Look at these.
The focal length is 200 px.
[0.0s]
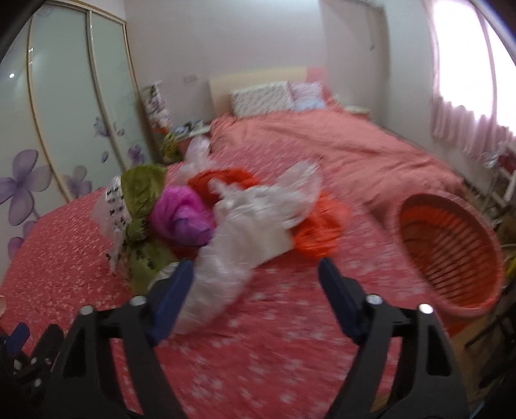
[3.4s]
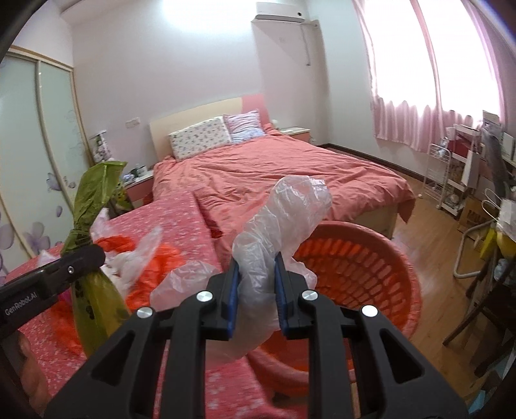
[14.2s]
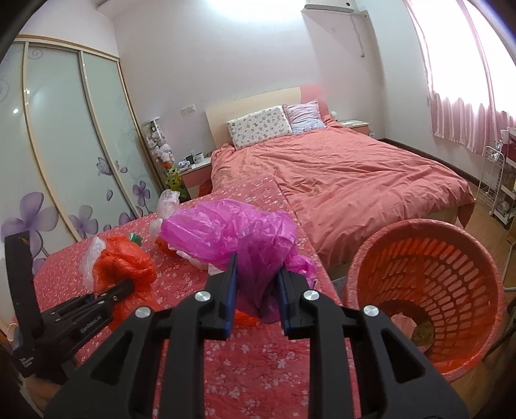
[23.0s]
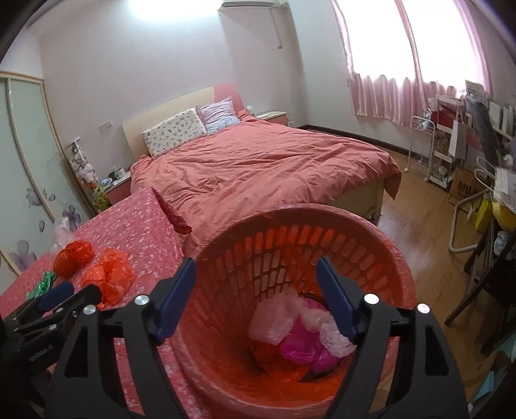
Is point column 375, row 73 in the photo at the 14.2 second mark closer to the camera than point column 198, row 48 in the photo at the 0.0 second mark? No.
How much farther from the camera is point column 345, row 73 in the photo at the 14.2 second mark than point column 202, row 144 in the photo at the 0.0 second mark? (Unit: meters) 1.7 metres.
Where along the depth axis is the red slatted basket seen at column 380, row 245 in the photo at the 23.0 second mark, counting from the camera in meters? About 0.2 metres.
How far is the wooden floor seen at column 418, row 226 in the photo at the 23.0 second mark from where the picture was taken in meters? About 1.0 metres.
